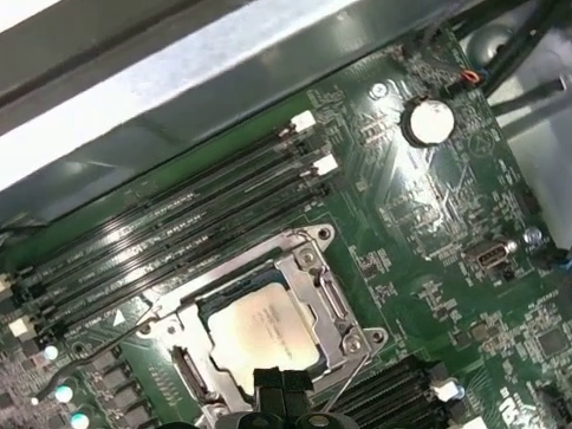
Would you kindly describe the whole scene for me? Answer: The photo looks down at a green circuit board fitted inside a metal case. A processor sits in a metal frame near the lower middle, with long dark slots running diagonally beside it. The dark tips of a gripper show at the bottom edge.
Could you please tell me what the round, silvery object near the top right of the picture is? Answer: It looks like a coin cell battery mounted on the board.
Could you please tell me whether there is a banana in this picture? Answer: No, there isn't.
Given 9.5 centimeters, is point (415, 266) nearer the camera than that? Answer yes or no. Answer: No.
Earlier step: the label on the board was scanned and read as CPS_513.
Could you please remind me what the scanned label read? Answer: It read CPS_513.
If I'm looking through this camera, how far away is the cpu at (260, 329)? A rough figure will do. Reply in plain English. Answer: Along the camera's viewing axis, the cpu at (260, 329) is 21 centimeters out.
